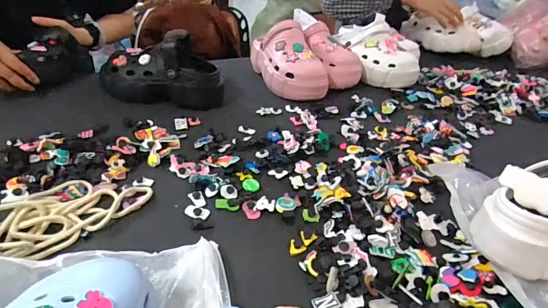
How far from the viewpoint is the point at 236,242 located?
1.477ft

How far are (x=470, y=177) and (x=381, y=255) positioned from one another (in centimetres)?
21.1

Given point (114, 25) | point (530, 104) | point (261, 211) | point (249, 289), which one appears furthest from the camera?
point (114, 25)

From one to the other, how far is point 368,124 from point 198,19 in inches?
36.39

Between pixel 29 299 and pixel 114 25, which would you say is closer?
pixel 29 299

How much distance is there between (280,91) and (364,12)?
0.438 meters

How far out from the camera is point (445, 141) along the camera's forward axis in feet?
2.195

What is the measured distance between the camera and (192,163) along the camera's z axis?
55.8 cm

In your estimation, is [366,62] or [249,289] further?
[366,62]

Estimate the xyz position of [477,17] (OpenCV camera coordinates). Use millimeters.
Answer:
(670, -448, 1213)

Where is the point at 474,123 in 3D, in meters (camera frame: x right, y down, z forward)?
(0.417, -0.063, 0.766)

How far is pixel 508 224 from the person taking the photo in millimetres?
402

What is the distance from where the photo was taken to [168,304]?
36.4cm

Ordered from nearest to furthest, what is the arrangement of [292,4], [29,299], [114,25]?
[29,299] < [114,25] < [292,4]

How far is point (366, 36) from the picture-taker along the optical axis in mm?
923

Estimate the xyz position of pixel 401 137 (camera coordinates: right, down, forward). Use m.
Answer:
(0.235, -0.030, 0.681)

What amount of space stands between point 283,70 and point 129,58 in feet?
1.007

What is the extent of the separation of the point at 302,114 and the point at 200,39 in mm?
875

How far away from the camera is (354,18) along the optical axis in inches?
41.92

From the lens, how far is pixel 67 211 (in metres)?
0.456

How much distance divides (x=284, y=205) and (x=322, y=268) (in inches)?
4.45

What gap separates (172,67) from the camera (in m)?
0.704

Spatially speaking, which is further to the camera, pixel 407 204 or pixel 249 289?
pixel 407 204
